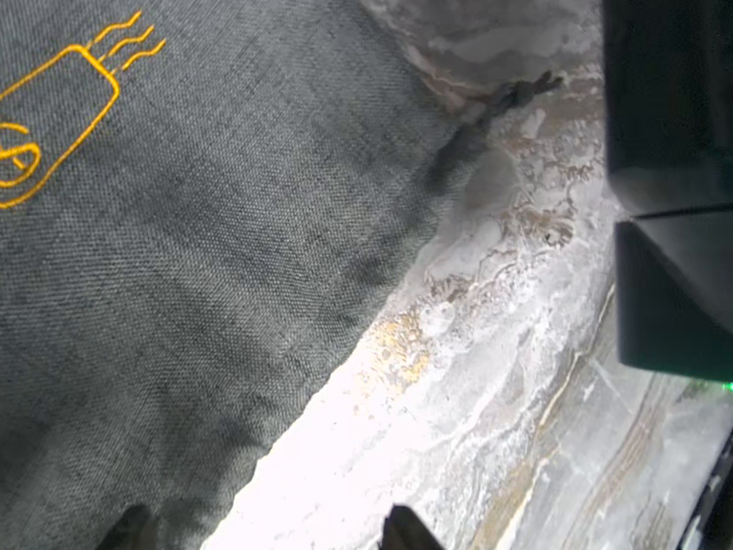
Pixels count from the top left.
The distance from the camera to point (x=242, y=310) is 14.2 centimetres.
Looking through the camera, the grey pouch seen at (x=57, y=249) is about 11.4 centimetres away.
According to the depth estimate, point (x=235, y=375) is 14.1 centimetres from the camera.
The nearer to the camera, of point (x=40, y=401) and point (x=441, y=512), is point (x=40, y=401).
